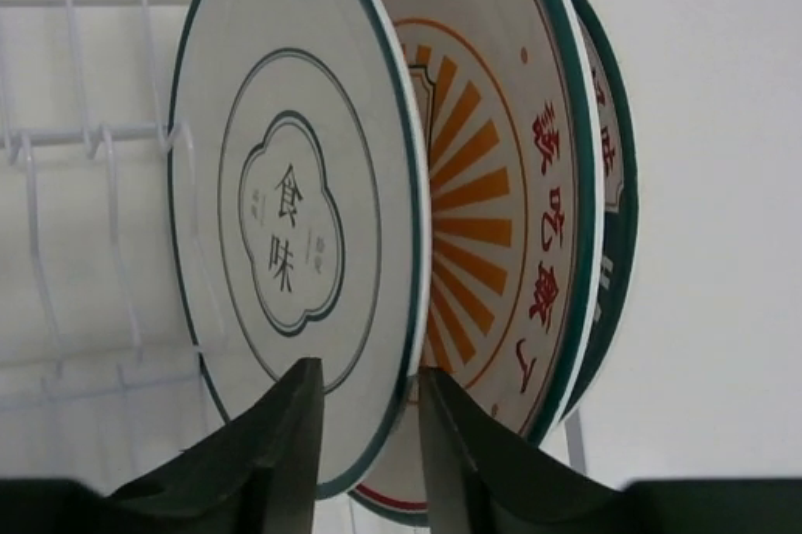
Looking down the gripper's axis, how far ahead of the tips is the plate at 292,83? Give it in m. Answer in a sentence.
Counting only the direction the gripper points, the plate at 292,83 is ahead of the jaw tips by 0.08 meters.
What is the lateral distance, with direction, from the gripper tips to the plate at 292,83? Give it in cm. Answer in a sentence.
The TCP must translate sideways to align with the plate at 292,83, by 2 centimeters left.
